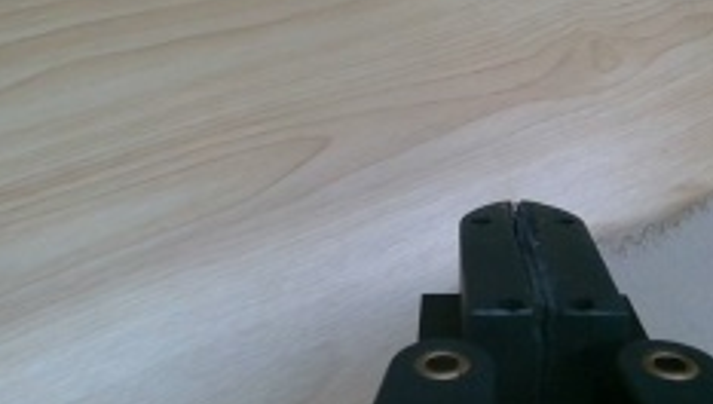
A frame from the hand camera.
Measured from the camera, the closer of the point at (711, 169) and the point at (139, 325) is the point at (139, 325).
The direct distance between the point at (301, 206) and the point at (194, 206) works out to 3.0 centimeters.
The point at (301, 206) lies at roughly 19.7 centimeters from the camera.
